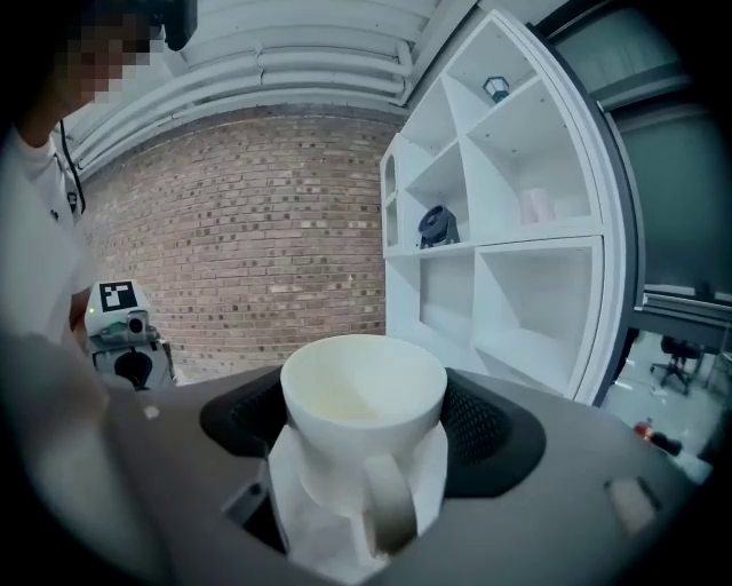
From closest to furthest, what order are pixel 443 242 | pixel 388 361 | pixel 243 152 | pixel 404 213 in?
pixel 388 361 → pixel 443 242 → pixel 404 213 → pixel 243 152

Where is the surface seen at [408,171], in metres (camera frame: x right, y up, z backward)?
(0.211, 0.591, -0.755)

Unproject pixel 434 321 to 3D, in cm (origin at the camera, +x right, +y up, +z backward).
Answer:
(42.7, -20.3, -104.4)

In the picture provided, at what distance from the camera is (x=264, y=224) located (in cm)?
100.0

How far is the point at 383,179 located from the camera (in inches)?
38.63

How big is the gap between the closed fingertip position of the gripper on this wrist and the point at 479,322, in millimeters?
436

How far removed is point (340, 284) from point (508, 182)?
1.033 m

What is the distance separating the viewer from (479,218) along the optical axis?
38.5 cm

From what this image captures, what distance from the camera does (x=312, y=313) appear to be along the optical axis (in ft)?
3.751

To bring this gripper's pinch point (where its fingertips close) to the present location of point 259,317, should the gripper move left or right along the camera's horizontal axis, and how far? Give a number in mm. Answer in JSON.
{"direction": "left", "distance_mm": 724}

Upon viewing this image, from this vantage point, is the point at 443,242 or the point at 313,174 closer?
the point at 443,242

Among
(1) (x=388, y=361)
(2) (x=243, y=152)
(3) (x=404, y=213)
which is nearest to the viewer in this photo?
(1) (x=388, y=361)

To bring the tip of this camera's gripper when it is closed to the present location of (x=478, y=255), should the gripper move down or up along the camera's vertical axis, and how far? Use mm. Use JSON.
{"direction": "up", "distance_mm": 138}

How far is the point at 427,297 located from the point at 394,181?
0.761 m

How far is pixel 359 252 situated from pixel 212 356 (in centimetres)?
135.7

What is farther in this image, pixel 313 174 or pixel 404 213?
pixel 313 174

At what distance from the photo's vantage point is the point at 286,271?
3.515ft

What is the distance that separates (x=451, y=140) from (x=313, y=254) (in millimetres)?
1046

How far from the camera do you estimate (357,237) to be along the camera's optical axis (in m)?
1.159

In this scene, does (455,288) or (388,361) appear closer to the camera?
(388,361)

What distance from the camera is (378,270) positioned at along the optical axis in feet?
3.995

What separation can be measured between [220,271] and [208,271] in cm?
9.5

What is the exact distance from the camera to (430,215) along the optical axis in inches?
27.22

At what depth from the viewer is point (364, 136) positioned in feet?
3.528

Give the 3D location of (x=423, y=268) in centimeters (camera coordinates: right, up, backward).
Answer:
(38.7, 14.0, -113.4)

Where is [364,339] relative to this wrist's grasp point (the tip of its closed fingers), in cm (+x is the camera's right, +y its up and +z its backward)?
(0.6, 2.2, 0.2)

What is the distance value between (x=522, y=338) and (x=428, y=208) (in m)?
0.703
